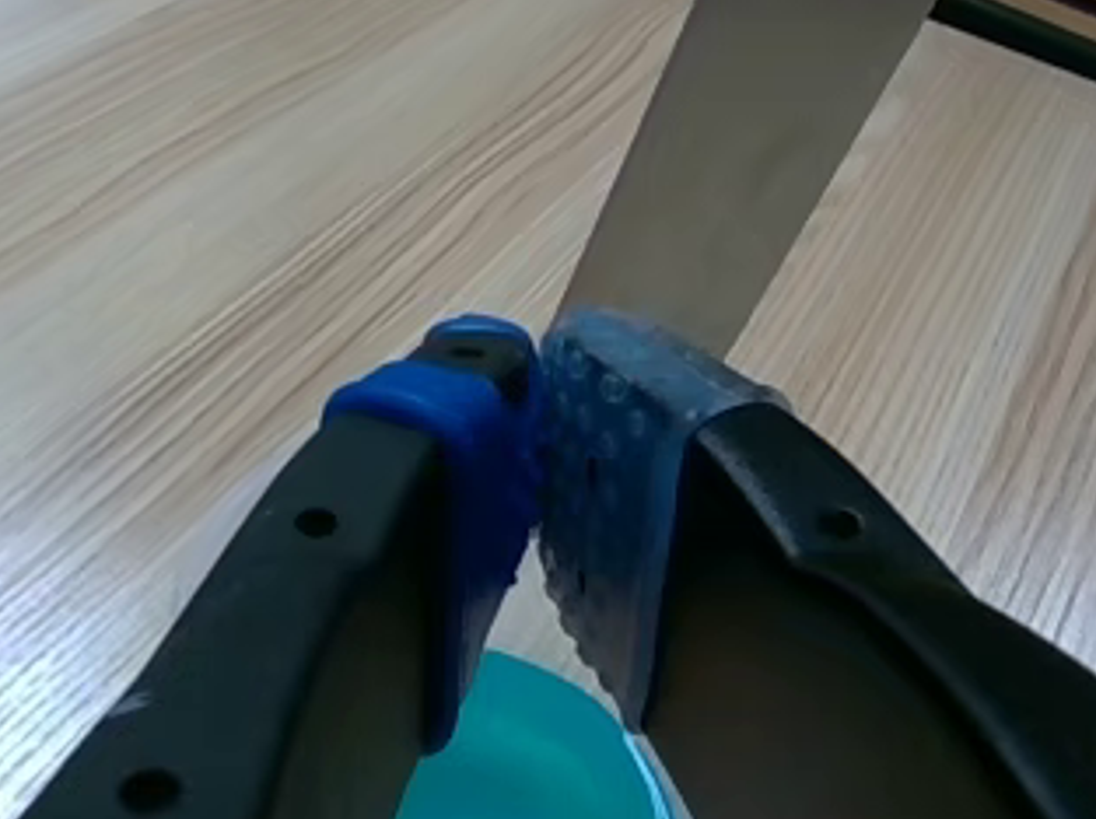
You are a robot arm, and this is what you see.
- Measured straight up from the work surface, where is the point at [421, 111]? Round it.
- It's 0 cm up.
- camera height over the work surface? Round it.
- It's 25 cm up.
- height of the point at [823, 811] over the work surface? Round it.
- It's 18 cm up.
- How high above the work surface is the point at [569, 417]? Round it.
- It's 17 cm up.
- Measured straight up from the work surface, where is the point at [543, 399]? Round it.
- Its height is 17 cm.
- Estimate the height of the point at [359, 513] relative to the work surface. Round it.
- It's 18 cm up.
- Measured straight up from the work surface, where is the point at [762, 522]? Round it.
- It's 19 cm up.
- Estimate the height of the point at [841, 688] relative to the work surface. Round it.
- Its height is 19 cm.
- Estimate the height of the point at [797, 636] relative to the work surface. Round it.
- Its height is 19 cm.
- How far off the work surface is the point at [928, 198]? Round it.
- It's 0 cm up.
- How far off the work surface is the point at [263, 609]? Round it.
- Its height is 19 cm.
